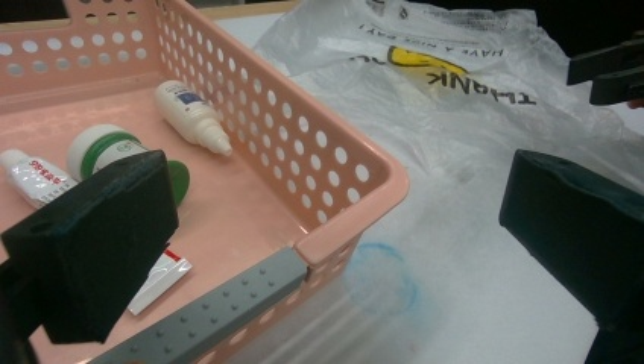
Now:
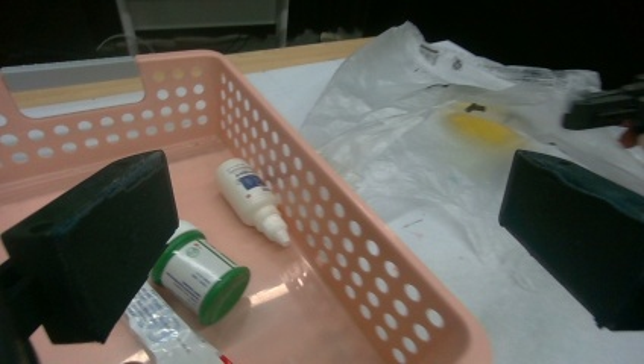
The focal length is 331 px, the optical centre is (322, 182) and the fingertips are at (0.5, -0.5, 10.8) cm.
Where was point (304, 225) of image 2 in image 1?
[246, 132]
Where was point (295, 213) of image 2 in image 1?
[237, 123]
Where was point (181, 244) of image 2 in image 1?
[111, 142]
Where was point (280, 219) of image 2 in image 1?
[221, 130]
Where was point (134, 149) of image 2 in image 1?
[66, 81]
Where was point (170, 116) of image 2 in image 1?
[104, 45]
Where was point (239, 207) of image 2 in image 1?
[179, 123]
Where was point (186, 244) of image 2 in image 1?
[116, 142]
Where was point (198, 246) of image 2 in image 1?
[130, 144]
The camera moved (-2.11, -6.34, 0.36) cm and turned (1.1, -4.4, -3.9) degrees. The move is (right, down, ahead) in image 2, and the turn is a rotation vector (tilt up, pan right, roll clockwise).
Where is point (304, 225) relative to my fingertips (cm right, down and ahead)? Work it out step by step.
Match in image 1: (246, 132)
Lens distortion: small
Corrected for the turn = (246, 132) rotated by (-1.1, 4.4, 3.9) degrees = (276, 135)
Parallax in y = 135 − 225 = -90 px
Pixels from centre = 135 − 182 = -47 px
Depth = (focal length × move down − pixels from centre × move ahead) ÷ parallax = (331 × (-6.34) − (-47) × 0.36) ÷ (-90) = (-2098.54 − (-16.92)) ÷ (-90) = -2081.62 ÷ (-90) = 23.1 cm
Right of the camera = (x − centre x) × depth ÷ focal length = (304 − 322) × 23.1 ÷ 331 = -1.3 cm
Down from the camera = (y − centre y) × depth ÷ focal length = (225 − 182) × 23.1 ÷ 331 = 3.0 cm
Offset = (right, down, depth) − fingertips = (-1.3, 3.0, 23.1) − (0.5, -0.5, 10.8) = (-1.8, 3.5, 12.3) cm
Is that point where the fingertips would close? no
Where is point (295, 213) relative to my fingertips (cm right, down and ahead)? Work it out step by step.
Match in image 1: (237, 123)
Lens distortion: small
Corrected for the turn = (237, 123) rotated by (-1.1, 4.4, 3.9) degrees = (268, 126)
Parallax in y = 126 − 213 = -87 px
Pixels from centre = 126 − 182 = -56 px
Depth = (focal length × move down − pixels from centre × move ahead) ÷ parallax = (331 × (-6.34) − (-56) × 0.36) ÷ (-87) = (-2098.54 − (-20.16)) ÷ (-87) = -2078.38 ÷ (-87) = 23.9 cm
Right of the camera = (x − centre x) × depth ÷ focal length = (295 − 322) × 23.9 ÷ 331 = -1.9 cm
Down from the camera = (y − centre y) × depth ÷ focal length = (213 − 182) × 23.9 ÷ 331 = 2.2 cm
Offset = (right, down, depth) − fingertips = (-1.9, 2.2, 23.9) − (0.5, -0.5, 10.8) = (-2.4, 2.7, 13.1) cm
Is that point where the fingertips would close? no
